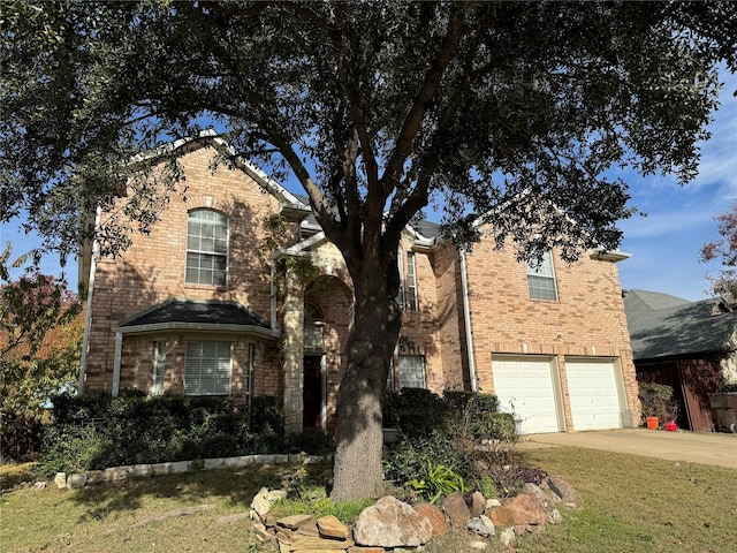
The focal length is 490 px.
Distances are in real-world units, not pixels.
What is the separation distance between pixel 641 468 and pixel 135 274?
41.9 ft

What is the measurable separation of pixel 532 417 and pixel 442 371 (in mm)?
3349

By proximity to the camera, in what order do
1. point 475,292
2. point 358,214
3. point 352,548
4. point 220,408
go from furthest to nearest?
point 475,292 → point 220,408 → point 358,214 → point 352,548

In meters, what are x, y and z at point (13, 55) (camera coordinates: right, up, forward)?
(-4.81, 2.99, 6.64)

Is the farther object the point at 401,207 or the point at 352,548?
the point at 401,207

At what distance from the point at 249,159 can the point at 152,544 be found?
6464mm

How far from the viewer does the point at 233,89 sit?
28.2 feet

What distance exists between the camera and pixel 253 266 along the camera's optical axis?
48.1 ft

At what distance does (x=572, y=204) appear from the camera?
9.72 m

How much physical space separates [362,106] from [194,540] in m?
7.08

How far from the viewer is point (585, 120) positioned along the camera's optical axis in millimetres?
8508

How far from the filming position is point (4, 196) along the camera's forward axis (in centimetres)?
788

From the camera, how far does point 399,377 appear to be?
53.3 feet

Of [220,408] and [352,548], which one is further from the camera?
[220,408]

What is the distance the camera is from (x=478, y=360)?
15.9m

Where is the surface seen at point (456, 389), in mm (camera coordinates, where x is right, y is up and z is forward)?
(2882, -3710, 16031)

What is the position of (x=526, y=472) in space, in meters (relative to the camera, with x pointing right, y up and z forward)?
(2.46, -3.05, 7.61)

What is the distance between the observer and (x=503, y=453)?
7.96 metres

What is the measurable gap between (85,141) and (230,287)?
6.69 metres

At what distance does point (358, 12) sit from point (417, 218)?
553 centimetres

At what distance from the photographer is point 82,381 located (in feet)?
39.4

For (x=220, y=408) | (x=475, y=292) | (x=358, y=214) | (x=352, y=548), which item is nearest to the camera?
(x=352, y=548)

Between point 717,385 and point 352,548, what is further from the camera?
point 717,385
